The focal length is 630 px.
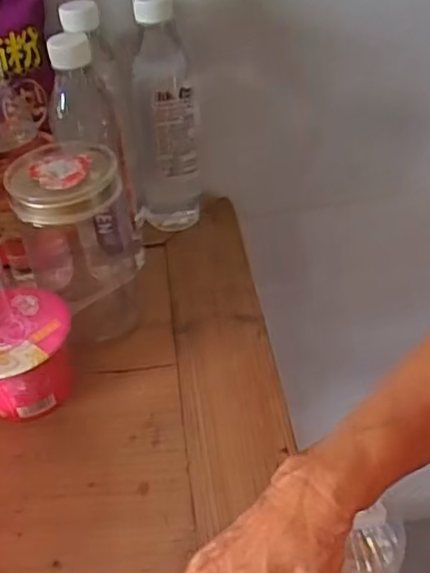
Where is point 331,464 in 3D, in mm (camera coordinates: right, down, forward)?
(59, 90, 318)

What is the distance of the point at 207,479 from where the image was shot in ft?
1.46

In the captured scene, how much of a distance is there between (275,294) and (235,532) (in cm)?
56.9

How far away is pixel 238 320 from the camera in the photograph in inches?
22.35

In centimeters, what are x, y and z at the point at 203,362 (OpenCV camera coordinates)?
(-1.0, 6.4, 52.9)

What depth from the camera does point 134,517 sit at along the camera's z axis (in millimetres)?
427

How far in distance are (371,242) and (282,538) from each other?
0.60m

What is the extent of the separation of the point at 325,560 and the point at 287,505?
0.03 meters

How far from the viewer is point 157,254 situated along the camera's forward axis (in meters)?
0.64

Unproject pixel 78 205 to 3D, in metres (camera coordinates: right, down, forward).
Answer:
(-0.100, -0.059, 0.463)

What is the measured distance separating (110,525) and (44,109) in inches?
14.88

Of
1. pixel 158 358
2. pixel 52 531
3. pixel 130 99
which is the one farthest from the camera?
pixel 130 99

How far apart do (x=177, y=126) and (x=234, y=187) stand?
111mm

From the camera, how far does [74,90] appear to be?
1.701 ft

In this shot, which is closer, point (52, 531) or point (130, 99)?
point (52, 531)

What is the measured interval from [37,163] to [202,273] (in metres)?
0.20

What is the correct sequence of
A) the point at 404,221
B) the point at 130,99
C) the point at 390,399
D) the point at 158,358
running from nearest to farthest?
1. the point at 390,399
2. the point at 158,358
3. the point at 130,99
4. the point at 404,221

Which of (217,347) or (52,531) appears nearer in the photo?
(52,531)

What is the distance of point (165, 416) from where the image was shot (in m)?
0.49

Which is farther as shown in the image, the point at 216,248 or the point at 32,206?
the point at 216,248

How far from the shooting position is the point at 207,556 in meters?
0.32

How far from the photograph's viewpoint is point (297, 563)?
0.29 m

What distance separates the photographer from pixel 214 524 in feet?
1.37
